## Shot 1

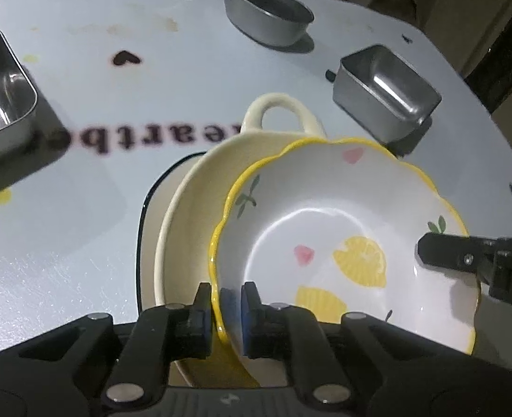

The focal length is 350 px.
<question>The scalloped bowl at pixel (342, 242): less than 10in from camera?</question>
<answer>Yes.</answer>
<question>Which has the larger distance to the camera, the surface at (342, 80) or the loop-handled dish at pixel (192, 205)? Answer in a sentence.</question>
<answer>The surface at (342, 80) is further away.</answer>
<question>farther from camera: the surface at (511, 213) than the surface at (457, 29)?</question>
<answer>No.</answer>
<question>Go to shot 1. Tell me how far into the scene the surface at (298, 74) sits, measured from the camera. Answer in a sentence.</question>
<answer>It's 14.7in away.</answer>
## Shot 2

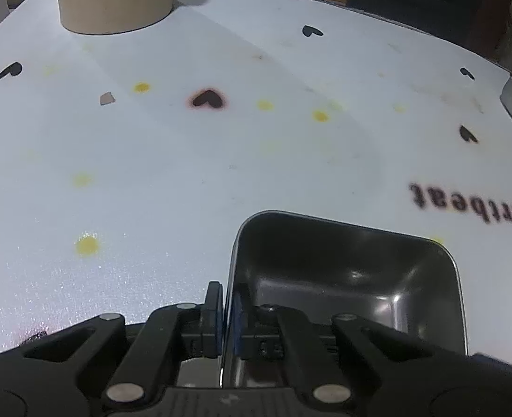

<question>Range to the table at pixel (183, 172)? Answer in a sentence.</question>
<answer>The depth is 10.5in.</answer>
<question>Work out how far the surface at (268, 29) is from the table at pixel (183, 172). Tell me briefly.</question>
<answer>About 10.1in, straight-line.</answer>
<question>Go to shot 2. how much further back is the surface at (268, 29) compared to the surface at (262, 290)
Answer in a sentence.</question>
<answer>The surface at (268, 29) is farther by 8.0in.</answer>
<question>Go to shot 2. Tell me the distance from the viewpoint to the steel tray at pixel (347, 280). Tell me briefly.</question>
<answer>Roughly 8.3in.</answer>
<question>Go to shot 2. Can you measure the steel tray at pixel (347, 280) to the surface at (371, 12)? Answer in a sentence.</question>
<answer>The distance is about 33.7in.</answer>
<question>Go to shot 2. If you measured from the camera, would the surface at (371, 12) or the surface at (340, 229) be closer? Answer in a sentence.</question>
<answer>The surface at (340, 229) is nearer.</answer>
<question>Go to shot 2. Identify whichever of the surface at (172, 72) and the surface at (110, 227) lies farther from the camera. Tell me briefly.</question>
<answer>Farther: the surface at (172, 72)</answer>
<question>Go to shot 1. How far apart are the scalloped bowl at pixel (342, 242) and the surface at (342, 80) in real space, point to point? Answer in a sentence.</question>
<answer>I get 7.7in.</answer>
